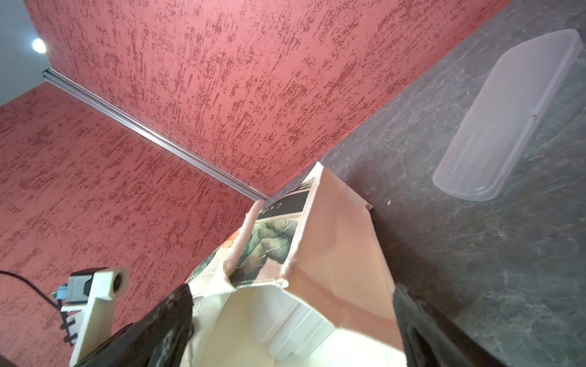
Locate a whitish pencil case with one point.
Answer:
[298,331]

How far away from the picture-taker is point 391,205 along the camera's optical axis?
1.171ft

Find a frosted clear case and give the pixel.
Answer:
[507, 120]

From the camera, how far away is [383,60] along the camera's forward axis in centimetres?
47.4

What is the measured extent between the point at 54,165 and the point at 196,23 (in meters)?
0.654

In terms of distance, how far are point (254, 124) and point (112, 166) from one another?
556 millimetres

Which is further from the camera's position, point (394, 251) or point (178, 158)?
point (178, 158)

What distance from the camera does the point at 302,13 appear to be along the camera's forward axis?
0.445 m

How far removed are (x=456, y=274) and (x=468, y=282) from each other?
1.3 centimetres

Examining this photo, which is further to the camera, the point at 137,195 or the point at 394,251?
the point at 137,195

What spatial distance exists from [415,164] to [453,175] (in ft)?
0.240

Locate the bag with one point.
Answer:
[336,241]

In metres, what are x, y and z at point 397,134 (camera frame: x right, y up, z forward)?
(0.229, 0.090, 0.434)

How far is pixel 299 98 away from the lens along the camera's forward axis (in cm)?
59.7

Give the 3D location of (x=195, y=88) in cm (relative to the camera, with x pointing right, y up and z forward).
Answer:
(-30.0, 27.2, 65.5)

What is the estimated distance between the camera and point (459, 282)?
0.228 meters

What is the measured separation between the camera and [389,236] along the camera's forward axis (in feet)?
1.089

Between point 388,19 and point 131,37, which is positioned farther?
point 131,37

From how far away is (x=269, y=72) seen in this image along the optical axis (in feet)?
1.831

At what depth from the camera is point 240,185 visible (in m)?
1.007
